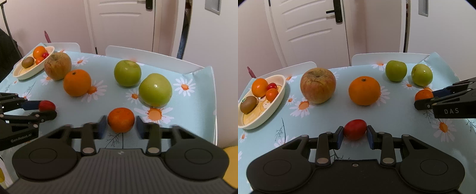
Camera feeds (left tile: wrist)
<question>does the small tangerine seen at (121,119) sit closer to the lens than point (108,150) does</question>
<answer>no</answer>
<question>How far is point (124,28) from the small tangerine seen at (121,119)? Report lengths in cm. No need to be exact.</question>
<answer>Straight line: 117 cm.</answer>
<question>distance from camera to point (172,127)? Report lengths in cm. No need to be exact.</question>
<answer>8 cm or so.</answer>
